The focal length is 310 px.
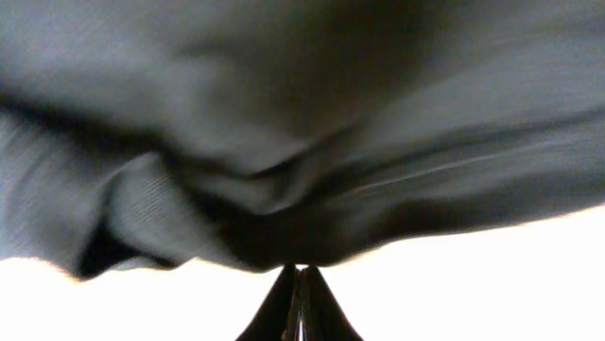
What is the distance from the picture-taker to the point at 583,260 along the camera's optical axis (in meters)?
0.119

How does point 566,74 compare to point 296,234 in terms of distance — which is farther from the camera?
point 296,234

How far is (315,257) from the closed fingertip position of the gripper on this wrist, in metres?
0.038

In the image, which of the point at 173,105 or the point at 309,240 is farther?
the point at 309,240

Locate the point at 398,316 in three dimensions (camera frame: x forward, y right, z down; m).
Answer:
(0.152, 0.049, 0.073)

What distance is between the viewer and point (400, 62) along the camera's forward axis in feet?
0.284

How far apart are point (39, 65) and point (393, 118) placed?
0.367 ft

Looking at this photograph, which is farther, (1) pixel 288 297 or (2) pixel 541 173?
(2) pixel 541 173

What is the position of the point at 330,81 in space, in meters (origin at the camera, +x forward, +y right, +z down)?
(0.091, 0.009, -0.026)

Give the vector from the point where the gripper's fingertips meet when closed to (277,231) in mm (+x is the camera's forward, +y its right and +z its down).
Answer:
(31, -9, -9)

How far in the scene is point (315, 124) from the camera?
3.94 inches

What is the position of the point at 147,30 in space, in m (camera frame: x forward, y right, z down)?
(0.086, -0.043, -0.039)

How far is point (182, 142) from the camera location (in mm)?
107

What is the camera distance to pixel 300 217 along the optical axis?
0.121m

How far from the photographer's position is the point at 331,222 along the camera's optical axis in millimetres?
121

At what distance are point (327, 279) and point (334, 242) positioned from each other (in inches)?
0.98

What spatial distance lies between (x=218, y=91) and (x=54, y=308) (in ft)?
0.601

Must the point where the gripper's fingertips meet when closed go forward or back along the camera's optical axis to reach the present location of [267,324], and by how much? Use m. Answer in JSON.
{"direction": "back", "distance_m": 0.036}

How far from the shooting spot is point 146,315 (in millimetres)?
175

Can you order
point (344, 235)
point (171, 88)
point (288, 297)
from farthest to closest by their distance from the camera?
point (344, 235), point (171, 88), point (288, 297)

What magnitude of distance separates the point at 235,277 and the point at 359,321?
6.8 centimetres

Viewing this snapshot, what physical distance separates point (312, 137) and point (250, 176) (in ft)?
0.091

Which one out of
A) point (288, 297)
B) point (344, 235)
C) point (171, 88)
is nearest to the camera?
point (288, 297)

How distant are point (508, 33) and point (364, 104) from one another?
0.041 meters

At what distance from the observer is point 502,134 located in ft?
0.314

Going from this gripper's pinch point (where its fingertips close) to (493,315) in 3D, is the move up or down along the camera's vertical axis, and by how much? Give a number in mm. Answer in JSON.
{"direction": "down", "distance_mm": 34}

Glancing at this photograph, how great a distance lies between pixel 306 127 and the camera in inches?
3.97
